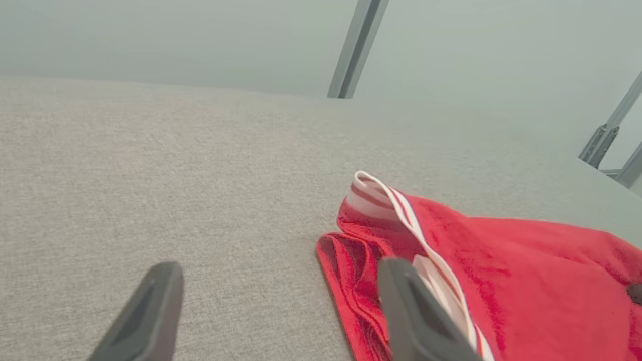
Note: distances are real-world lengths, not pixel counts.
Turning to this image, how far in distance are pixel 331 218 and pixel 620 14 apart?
4.041 ft

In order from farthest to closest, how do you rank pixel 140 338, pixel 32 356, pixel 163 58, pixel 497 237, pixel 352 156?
pixel 163 58, pixel 352 156, pixel 497 237, pixel 32 356, pixel 140 338

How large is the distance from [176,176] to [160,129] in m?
0.07

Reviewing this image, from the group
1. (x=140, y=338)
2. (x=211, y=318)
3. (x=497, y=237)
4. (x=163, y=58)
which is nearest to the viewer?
(x=140, y=338)

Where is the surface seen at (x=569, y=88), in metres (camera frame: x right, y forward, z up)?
(0.626, 1.322, 0.229)

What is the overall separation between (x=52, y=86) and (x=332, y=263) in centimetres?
27.4

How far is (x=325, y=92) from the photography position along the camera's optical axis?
94.3 cm

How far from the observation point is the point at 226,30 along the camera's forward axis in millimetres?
780

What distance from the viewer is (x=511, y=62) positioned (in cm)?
115.6

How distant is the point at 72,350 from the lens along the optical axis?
18.4 centimetres

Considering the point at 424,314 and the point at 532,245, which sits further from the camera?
the point at 532,245

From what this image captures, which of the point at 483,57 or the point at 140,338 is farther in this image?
the point at 483,57

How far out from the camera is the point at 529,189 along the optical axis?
1.571ft

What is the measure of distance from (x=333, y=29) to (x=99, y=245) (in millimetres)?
715

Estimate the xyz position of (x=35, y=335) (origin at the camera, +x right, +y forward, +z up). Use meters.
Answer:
(-0.114, 0.184, -0.061)

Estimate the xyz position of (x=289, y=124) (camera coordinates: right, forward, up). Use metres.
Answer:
(-0.028, 0.440, 0.048)

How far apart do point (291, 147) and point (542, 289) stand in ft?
0.68

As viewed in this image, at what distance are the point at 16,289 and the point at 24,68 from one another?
568 millimetres

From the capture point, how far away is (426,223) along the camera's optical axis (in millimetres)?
276

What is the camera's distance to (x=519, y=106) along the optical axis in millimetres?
1261

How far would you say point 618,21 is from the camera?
1256 millimetres

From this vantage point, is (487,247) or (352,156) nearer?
(487,247)

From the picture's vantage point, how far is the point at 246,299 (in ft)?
0.78
